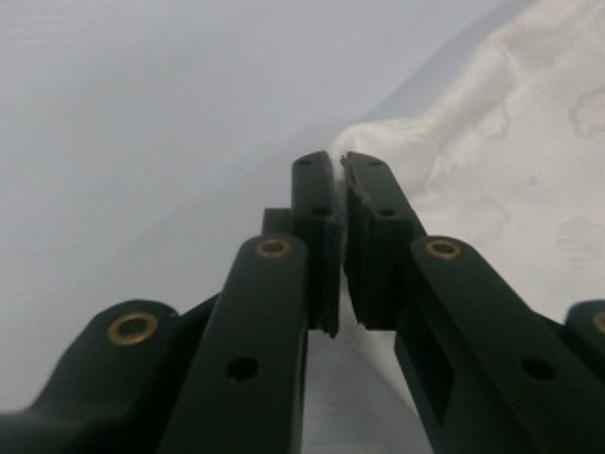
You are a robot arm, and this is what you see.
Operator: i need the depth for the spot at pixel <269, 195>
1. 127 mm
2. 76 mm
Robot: 1. 127 mm
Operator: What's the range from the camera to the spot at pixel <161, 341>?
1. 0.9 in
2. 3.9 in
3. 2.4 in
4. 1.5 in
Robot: 3. 2.4 in
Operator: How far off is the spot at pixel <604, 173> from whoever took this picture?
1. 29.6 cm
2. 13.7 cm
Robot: 2. 13.7 cm
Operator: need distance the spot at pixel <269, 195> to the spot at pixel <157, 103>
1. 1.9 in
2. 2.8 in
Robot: 1. 1.9 in
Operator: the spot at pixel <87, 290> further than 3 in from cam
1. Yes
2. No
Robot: 1. Yes
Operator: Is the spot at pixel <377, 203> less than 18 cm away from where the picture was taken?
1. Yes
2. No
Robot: 1. Yes
